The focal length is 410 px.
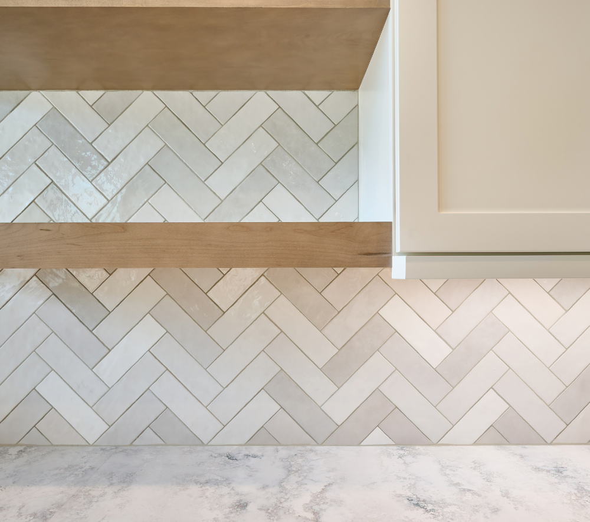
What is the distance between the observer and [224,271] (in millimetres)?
1085

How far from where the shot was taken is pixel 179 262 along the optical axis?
689mm

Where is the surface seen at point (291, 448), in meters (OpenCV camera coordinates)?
(-0.01, 0.49, 1.06)

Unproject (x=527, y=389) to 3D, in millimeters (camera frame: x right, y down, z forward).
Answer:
(623, 344, 1085)

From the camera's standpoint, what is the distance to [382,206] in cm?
80

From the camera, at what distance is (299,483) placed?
35.4 inches

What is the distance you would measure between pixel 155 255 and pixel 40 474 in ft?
2.18

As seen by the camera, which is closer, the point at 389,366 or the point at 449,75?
the point at 449,75

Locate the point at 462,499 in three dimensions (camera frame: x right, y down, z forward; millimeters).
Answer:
(348, 497, 841)

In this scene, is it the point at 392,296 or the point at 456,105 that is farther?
the point at 392,296

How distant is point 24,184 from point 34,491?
29.5 inches

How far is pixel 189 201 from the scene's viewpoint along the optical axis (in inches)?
42.7

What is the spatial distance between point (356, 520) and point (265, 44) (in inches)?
38.2

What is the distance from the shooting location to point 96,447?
3.48ft

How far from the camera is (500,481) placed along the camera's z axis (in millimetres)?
913

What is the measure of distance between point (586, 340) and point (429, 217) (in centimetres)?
75

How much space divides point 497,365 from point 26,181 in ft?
4.44

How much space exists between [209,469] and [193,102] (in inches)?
36.8

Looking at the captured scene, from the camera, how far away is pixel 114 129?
1.09 meters

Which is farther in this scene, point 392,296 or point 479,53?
point 392,296

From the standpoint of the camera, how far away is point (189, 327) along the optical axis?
107 cm
